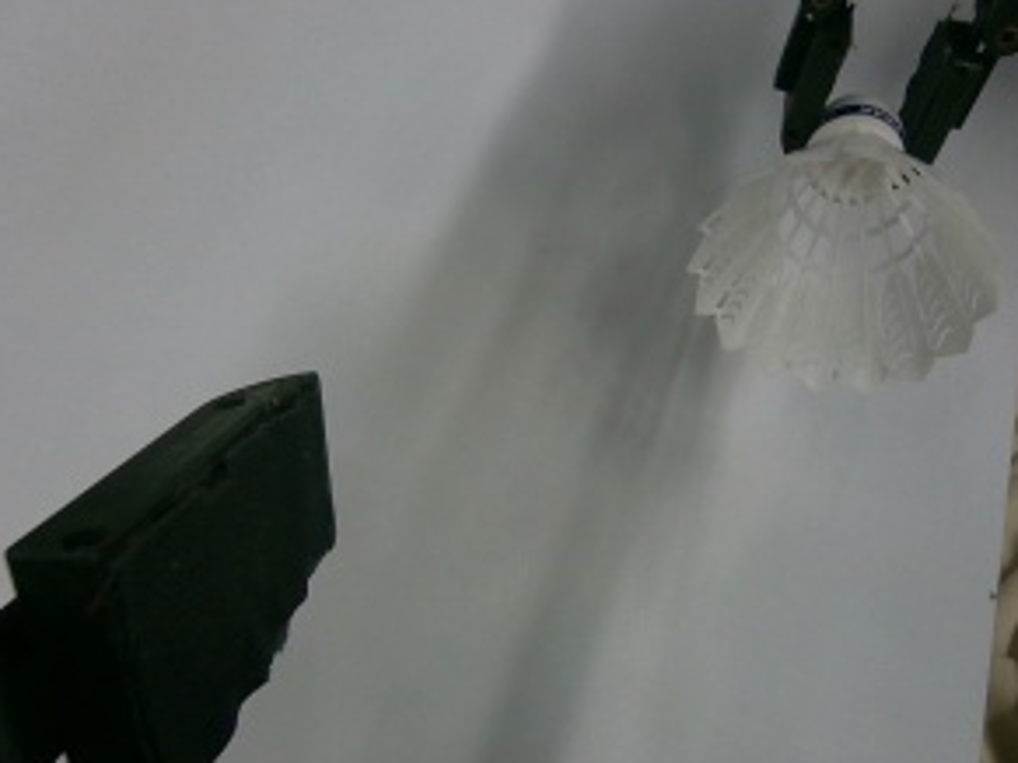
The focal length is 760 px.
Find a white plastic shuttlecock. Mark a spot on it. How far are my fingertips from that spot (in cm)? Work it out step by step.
Where the fingertips would meet: at (673, 432), depth: about 11.4 cm
White plastic shuttlecock: at (841, 264), depth: about 19.2 cm
Forward = object depth - fingertip depth = 19.2 - 11.4 = 7.8 cm
Right of the fingertips: about 4.9 cm
Down from the fingertips: about -3.7 cm
Distance = sqrt(forward^2 + right^2 + down^2) = sqrt(7.8^2 + 4.9^2 + (-3.7)^2) = 9.9 cm
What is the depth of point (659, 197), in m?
0.297
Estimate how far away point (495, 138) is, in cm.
30.1
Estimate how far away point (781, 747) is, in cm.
22.1
